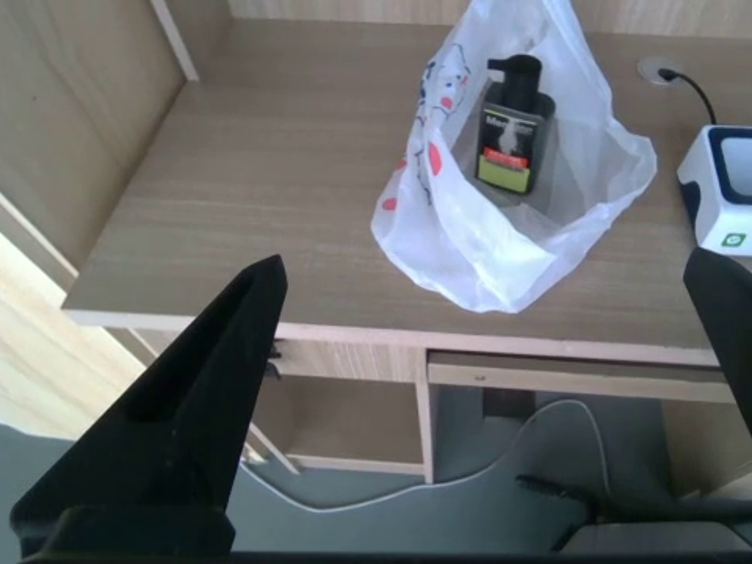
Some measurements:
Prompt: From the gripper camera's point of view, where exactly is the bottle? Please answer with x, y, z in m using the axes x right, y down, z forward.
Response: (0.074, -0.158, 0.443)

